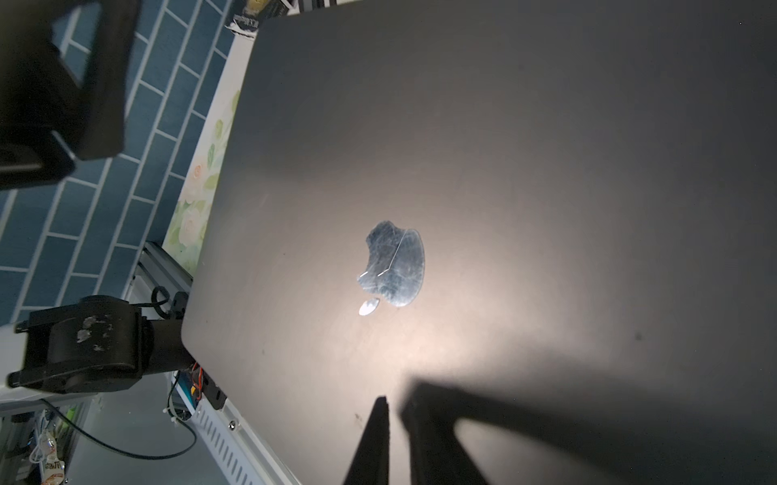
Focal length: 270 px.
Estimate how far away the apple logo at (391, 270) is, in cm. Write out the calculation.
Physical span ≈ 2.7 cm
Endpoints: (386, 299), (400, 229)
Apparent span = √((400 − 386)² + (299 − 229)²) = 71 px
Distance = focal length × physical span / apparent span = 270 × 2.7 / 71 = 10.3 cm
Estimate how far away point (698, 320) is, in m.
0.060
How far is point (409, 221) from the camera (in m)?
0.107
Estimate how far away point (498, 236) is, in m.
0.088
